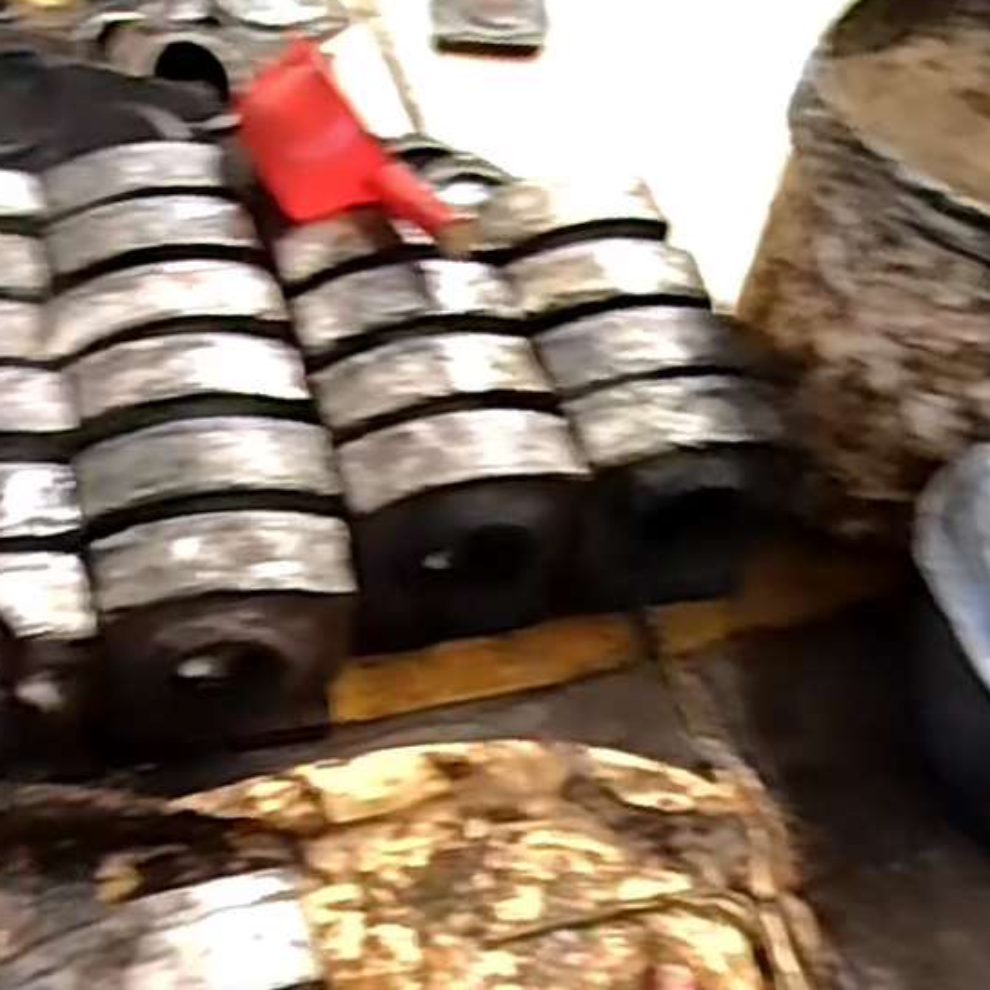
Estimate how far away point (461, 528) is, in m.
0.859
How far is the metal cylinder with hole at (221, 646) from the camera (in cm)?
84.9
